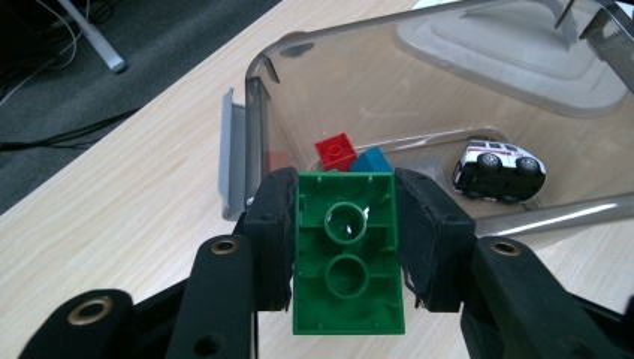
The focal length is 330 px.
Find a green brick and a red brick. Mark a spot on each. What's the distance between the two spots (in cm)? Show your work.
Green brick: pixel (346, 262), depth ~ 9.5 cm
Red brick: pixel (334, 151), depth ~ 30.9 cm
Offset in the image plane ~ 5.1 cm
Depth offset = 30.9 - 9.5 = 21.4 cm
Total distance = sqrt(offset in the image plane**2 + depth offset**2) = sqrt(5.1**2 + 21.4**2) = 22.0 cm
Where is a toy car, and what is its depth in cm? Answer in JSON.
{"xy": [498, 171], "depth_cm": 25.1}
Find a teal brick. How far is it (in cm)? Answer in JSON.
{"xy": [370, 160], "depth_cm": 27.7}
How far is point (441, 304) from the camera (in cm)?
7.9
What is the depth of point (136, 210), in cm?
33.7
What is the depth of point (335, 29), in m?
0.23
